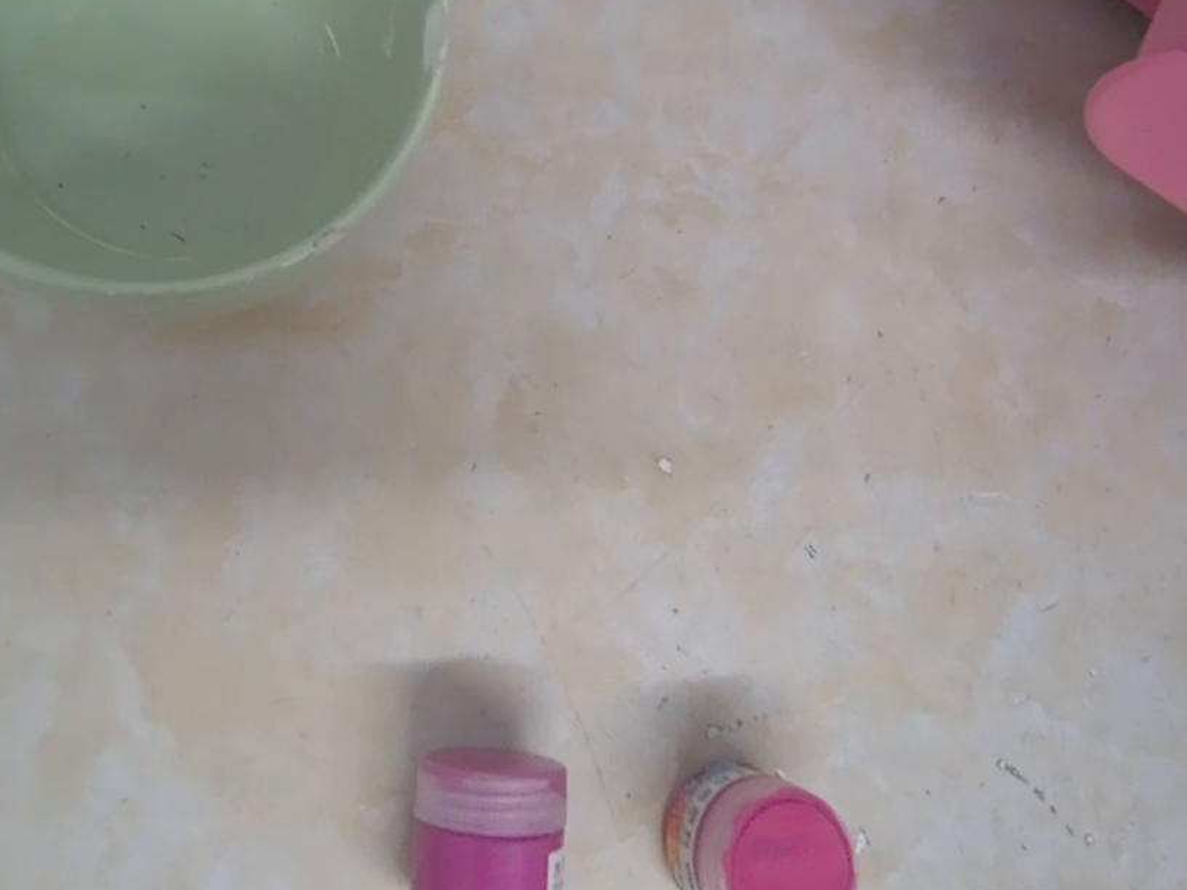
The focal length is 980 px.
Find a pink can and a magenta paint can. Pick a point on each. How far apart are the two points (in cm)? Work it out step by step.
Pink can: pixel (760, 841), depth ≈ 20.9 cm
Magenta paint can: pixel (488, 791), depth ≈ 20.1 cm
Difference in the image plane ≈ 6.0 cm
Depth difference = 20.9 − 20.1 = 0.8 cm
Total distance = √(difference in the image plane² + depth difference²) = √(6.0² + 0.8²) = 6.1 cm
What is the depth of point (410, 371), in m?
0.24
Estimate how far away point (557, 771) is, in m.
0.21
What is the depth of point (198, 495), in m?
0.23
